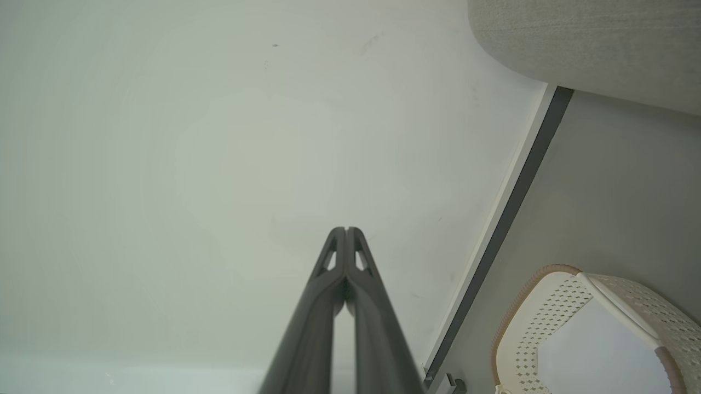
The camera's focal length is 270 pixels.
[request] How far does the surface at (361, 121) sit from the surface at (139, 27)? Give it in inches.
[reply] Roughly 16.4 in in a straight line.
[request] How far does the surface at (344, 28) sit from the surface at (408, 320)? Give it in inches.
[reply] Roughly 32.2 in in a straight line.
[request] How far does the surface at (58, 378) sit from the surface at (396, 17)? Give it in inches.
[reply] Roughly 63.3 in in a straight line.
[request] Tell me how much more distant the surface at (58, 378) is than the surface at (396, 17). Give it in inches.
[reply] Depth difference is 19.1 in.
